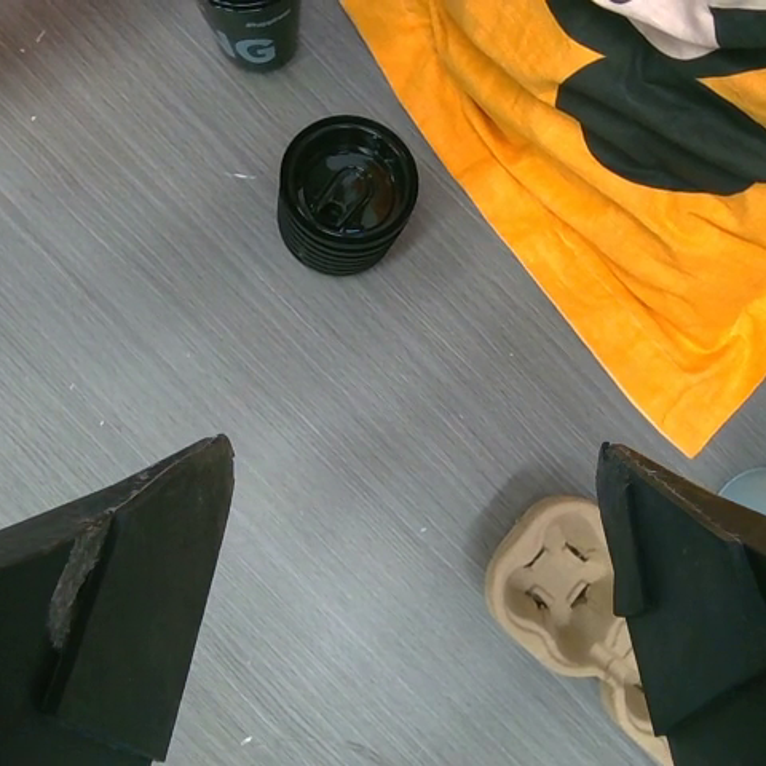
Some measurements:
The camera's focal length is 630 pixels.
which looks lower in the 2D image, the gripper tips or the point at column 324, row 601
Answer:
the point at column 324, row 601
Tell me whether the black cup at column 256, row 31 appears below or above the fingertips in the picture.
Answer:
above
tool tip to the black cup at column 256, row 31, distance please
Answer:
about 40.7 centimetres
